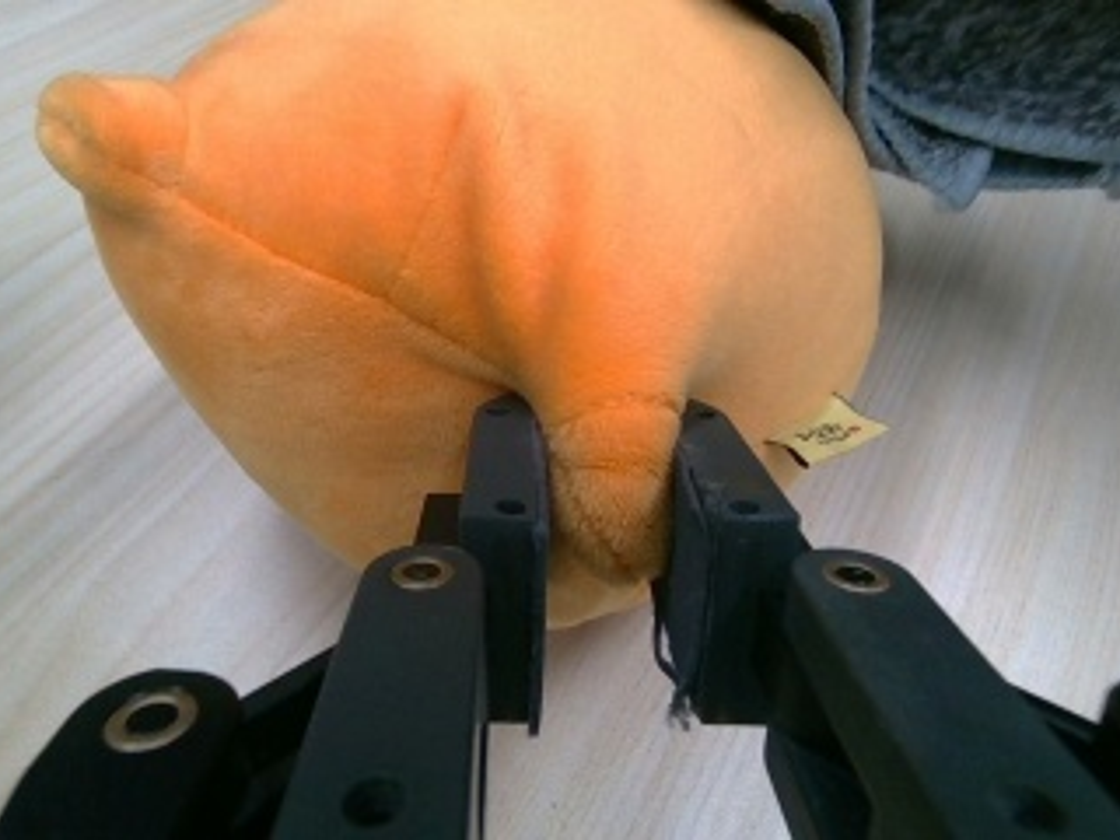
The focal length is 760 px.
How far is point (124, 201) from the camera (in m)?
0.089
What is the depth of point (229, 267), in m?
0.091
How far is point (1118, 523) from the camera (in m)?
0.184
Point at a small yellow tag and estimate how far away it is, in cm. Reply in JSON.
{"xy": [841, 428], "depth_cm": 10.4}
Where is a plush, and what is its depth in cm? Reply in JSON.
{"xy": [442, 201], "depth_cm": 8.9}
